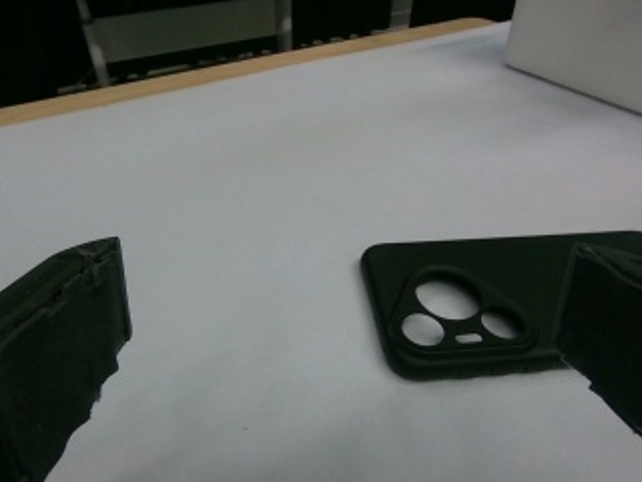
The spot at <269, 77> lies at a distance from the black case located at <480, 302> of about 33 centimetres.
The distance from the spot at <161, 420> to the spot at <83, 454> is 3 centimetres.
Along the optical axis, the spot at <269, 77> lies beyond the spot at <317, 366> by 25 centimetres.
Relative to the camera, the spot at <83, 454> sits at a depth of 15 centimetres.
